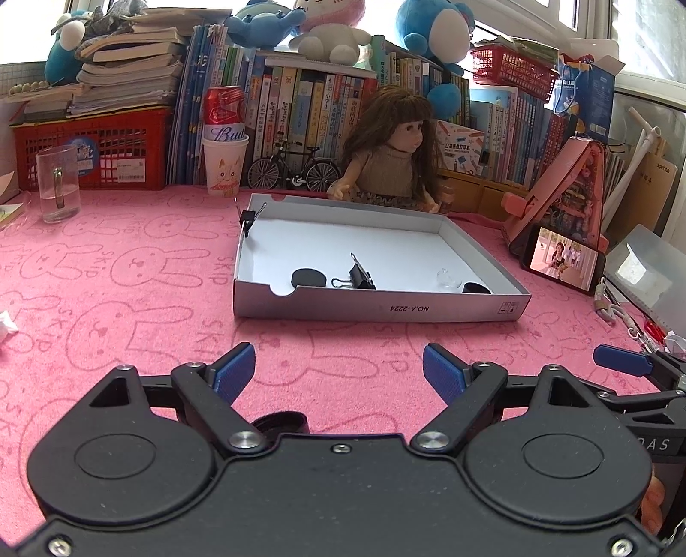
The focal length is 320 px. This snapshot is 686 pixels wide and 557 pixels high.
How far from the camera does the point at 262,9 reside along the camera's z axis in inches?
18.17

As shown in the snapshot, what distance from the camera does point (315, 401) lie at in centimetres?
19.5

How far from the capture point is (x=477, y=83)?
2.130ft

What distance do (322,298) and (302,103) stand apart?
1.474 ft

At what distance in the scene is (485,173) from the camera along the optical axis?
624 mm

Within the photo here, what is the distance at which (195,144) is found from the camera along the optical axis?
1.621ft

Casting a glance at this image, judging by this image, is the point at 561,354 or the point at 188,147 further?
the point at 188,147

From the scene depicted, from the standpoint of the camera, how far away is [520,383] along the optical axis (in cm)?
8.8

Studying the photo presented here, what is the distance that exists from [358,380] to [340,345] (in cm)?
3.7

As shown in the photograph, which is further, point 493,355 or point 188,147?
point 188,147

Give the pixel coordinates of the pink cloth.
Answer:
(129, 300)

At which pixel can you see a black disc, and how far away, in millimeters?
(308, 277), 308 millimeters

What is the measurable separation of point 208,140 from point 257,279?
0.936 feet

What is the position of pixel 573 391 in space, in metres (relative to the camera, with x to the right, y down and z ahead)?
(0.071, 0.037, 0.073)

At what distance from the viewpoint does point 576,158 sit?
15.58 inches

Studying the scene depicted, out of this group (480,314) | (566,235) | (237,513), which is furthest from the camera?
(566,235)

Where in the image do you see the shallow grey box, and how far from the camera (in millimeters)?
(386,306), 269 millimeters

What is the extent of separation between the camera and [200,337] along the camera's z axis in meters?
0.221

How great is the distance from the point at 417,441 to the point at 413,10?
71.6cm

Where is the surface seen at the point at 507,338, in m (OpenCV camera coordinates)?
(0.172, 0.070, 0.293)
